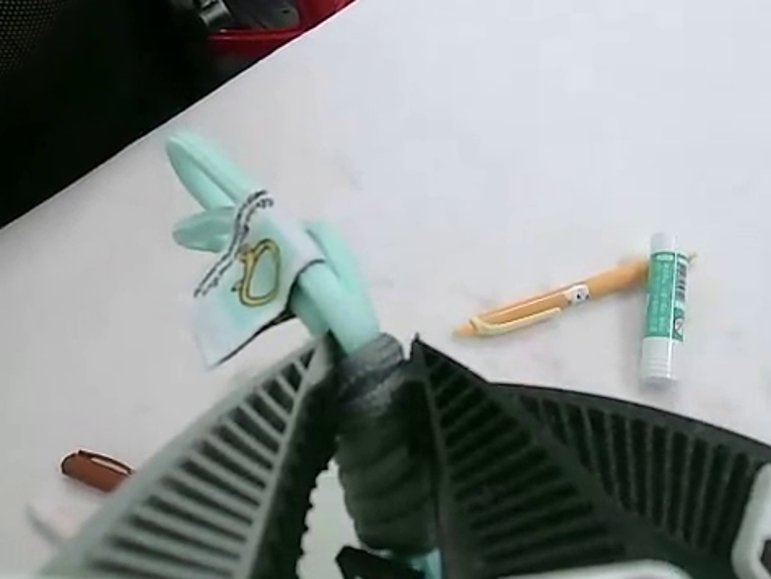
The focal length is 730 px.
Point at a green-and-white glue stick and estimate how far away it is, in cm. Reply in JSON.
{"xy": [666, 313], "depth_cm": 39.6}
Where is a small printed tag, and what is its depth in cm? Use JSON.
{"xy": [239, 278], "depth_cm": 14.7}
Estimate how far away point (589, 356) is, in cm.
41.5
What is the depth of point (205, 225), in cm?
16.5
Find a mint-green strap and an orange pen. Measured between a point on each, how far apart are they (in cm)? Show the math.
Mint-green strap: pixel (335, 303), depth ≈ 13.4 cm
Orange pen: pixel (548, 303), depth ≈ 42.6 cm
Gap across the image ≈ 10.4 cm
Depth gap = 42.6 - 13.4 = 29.2 cm
Total distance = √(gap across the image² + depth gap²) = √(10.4² + 29.2²) = 31.0 cm
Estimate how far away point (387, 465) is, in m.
0.128
